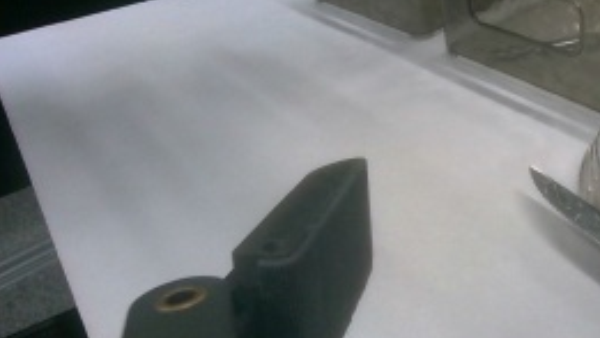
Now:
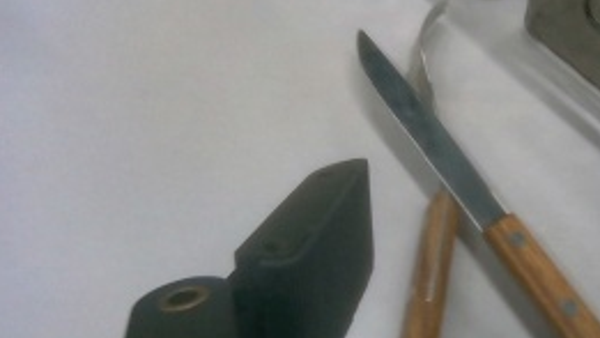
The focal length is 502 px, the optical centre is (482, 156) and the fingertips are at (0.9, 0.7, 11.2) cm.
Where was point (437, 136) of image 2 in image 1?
out of view
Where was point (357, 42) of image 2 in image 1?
[533, 177]
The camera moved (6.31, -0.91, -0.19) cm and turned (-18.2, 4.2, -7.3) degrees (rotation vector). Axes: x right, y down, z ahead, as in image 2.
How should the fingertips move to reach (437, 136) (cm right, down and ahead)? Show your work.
Same point in image 1: out of view, so can't triangulate
Depth ≈ 19.3 cm
Right of the camera = (x − centre x) × depth / focal length = (437 − 482) × 19.3 / 502 = -1.7 cm
Down from the camera = (y − centre y) × depth / focal length = (136 − 156) × 19.3 / 502 = -0.8 cm
From the fingertips = (right, down, depth) − fingertips = (-1.7, -0.8, 19.3) − (0.9, 0.7, 11.2) = (-2.6, -1.5, 8.1) cm
If I closed now, would that point be between the fingertips? no
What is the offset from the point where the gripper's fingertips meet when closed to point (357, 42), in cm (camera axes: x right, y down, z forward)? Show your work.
Same point in image 1: (533, 177)
Lens distortion: small
Without the rotation = (533, 177) rotated by (18.2, -4.2, 7.3) degrees = (504, 19)
Shift in x = 504 − 357 = 147 px
Pixels from centre = 504 − 482 = 22 px
Depth = (focal length × move right − pixels from centre × move ahead) / shift = (502 × 6.31 − 22 × (-0.19)) / 147 = (3167.62 − (-4.18)) / 147 = 3171.8 / 147 = 21.6 cm
Right of the camera = (x − centre x) × depth / focal length = (357 − 482) × 21.6 / 502 = -5.4 cm
Down from the camera = (y − centre y) × depth / focal length = (42 − 156) × 21.6 / 502 = -4.9 cm
From the fingertips = (right, down, depth) − fingertips = (-5.4, -4.9, 21.6) − (0.9, 0.7, 11.2) = (-6.3, -5.6, 10.4) cm
If I closed now, would that point be between the fingertips? no
